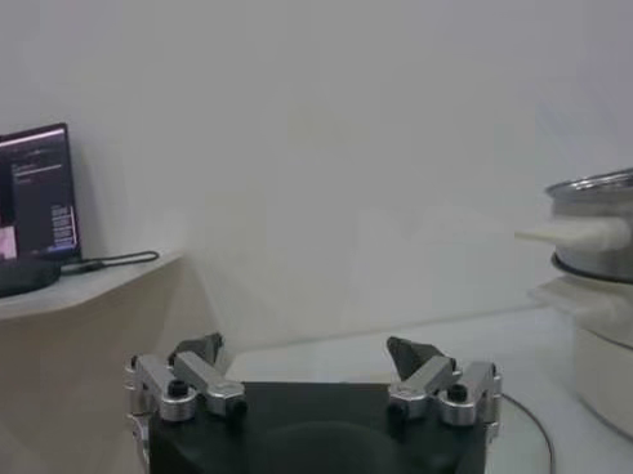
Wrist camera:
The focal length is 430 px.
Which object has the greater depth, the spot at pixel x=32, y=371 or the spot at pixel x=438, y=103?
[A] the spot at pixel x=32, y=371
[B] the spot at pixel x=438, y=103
A

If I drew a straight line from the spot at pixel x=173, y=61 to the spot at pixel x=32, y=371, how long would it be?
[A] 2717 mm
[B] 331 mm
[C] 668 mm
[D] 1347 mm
C

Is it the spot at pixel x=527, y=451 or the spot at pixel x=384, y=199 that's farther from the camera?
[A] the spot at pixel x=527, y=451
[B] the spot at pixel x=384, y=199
B

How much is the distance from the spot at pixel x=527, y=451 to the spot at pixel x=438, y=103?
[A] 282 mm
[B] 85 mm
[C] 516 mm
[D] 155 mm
C

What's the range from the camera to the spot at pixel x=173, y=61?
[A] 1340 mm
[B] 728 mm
B

